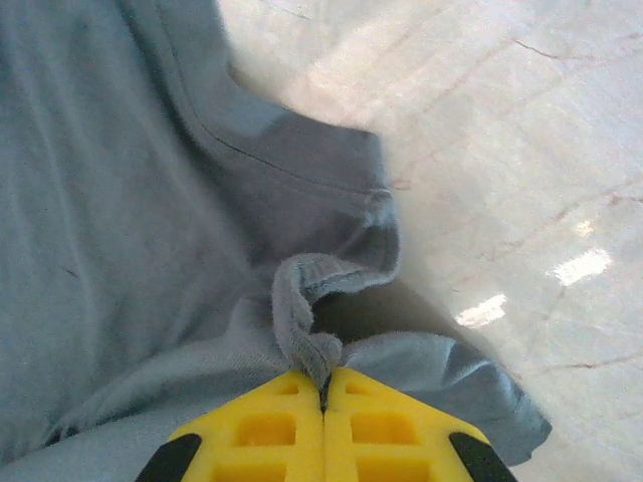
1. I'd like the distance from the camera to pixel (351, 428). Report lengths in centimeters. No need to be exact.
Roughly 7 centimeters
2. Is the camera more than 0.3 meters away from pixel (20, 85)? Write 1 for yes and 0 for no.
0
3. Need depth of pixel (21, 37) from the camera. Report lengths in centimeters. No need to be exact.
Roughly 18 centimeters
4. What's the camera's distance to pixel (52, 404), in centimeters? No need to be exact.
Roughly 24 centimeters
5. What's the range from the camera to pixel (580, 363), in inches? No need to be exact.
Roughly 7 inches
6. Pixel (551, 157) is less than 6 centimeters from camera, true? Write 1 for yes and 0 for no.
0
